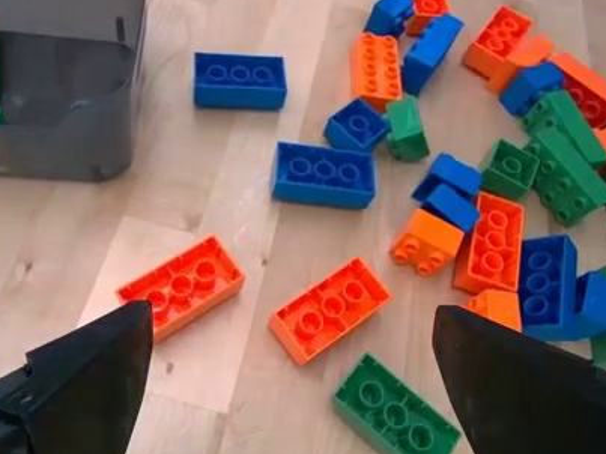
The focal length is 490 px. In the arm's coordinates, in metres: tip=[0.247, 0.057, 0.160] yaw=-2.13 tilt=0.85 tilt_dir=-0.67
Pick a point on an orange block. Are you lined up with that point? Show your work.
Orange block: pixel (181, 284)
Spot straight below the gripper: (234, 432)
Error right in the image ≈ -0.033 m
Error up in the image ≈ 0.076 m
Image right, in the arm's axes = (cos(yaw), sin(yaw)) = (cos(-2.13), sin(-2.13)) = (-0.531, -0.848)
Image up, in the arm's axes = (-sin(yaw), cos(yaw)) = (0.848, -0.531)
Move = error right × image right + error up × image up = -0.033 × (-0.531, -0.848) + 0.076 × (0.848, -0.531) = (0.082, -0.012) m
New position = tip + move = (0.247, 0.057) + (0.082, -0.012) = (0.329, 0.045) m
Distance to move = √(0.082² + (-0.012)²) = 0.083 m
Lined up (within 0.02 m)? 0.083 ≥ 0.02, so no
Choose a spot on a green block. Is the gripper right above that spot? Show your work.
Green block: pixel (397, 415)
Spot straight below the gripper: (234, 432)
Error right in the image ≈ 0.087 m
Error up in the image ≈ 0.008 m
Image right, in the arm's axes = (cos(yaw), sin(yaw)) = (cos(-2.13), sin(-2.13)) = (-0.531, -0.848)
Image up, in the arm's axes = (-sin(yaw), cos(yaw)) = (0.848, -0.531)
Move = error right × image right + error up × image up = 0.087 × (-0.531, -0.848) + 0.008 × (0.848, -0.531) = (-0.039, -0.078) m
New position = tip + move = (0.247, 0.057) + (-0.039, -0.078) = (0.208, -0.021) m
Distance to move = √((-0.039)² + (-0.078)²) = 0.087 m
Lined up (within 0.02 m)? 0.087 ≥ 0.02, so no
